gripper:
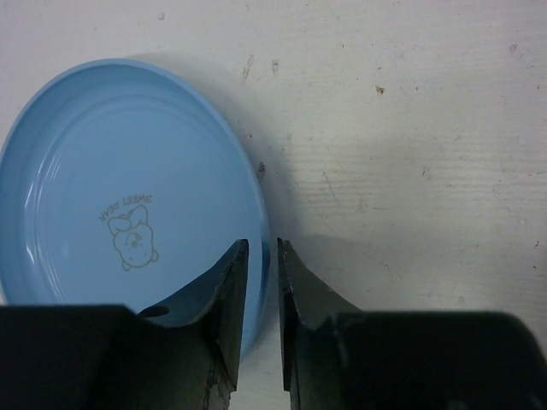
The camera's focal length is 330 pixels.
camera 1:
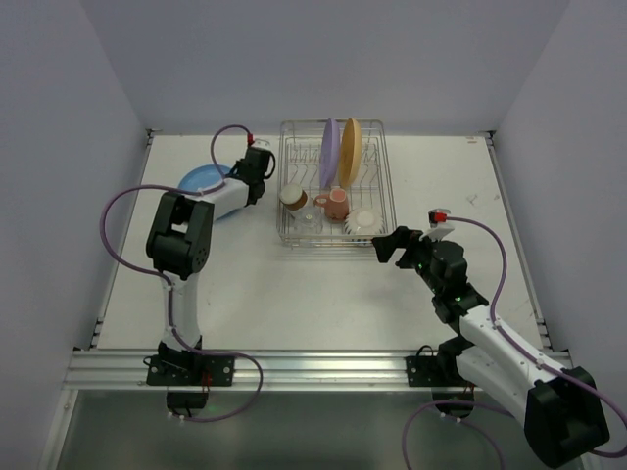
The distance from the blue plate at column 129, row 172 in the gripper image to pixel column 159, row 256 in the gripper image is 5.3 centimetres.
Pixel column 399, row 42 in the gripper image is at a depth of 14.9 centimetres.
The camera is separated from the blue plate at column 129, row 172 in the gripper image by 19.5 centimetres.
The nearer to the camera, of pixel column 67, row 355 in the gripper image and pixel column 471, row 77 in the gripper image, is pixel column 67, row 355 in the gripper image.
